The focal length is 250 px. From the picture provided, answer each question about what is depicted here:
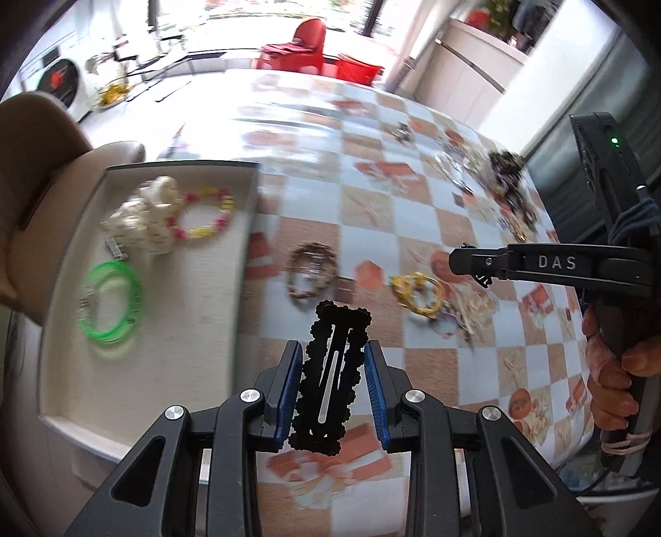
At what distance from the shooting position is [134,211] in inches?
6.96

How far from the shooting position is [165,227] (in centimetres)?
18.9

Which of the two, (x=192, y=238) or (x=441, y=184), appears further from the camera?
(x=441, y=184)

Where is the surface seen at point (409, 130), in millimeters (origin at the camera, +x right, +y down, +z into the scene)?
(140, -280, 396)

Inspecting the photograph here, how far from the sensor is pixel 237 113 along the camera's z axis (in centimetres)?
32.4

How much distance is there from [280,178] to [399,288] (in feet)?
0.61

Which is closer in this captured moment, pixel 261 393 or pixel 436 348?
pixel 261 393

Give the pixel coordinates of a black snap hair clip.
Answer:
(327, 379)

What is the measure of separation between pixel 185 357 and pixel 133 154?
55.7 centimetres

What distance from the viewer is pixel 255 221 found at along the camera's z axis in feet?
0.83

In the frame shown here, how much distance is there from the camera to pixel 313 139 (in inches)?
12.89

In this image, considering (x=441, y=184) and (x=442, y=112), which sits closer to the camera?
(x=441, y=184)

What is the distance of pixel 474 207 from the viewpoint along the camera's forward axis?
1.149ft

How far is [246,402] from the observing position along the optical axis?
7.3cm

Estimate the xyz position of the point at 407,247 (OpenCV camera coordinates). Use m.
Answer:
(0.086, -0.040, 0.282)

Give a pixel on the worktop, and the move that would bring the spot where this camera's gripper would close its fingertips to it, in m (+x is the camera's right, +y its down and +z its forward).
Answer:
[371, 231], offset (0.043, -0.092, 0.149)

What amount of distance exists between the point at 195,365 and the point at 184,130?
338 millimetres

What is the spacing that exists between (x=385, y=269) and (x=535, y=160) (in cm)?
64.2

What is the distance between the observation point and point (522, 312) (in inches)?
11.45
